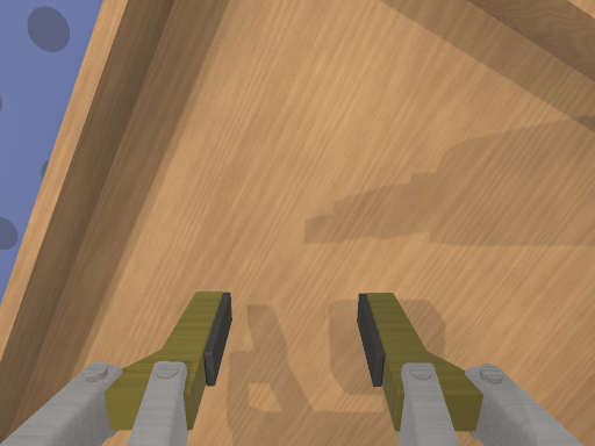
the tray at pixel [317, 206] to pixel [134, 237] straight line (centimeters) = 7.5
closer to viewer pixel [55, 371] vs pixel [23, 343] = pixel [23, 343]
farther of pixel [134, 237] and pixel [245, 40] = pixel [134, 237]
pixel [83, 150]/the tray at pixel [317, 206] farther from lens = tray at pixel [317, 206]
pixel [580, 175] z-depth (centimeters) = 15.7
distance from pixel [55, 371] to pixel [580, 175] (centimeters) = 23.8
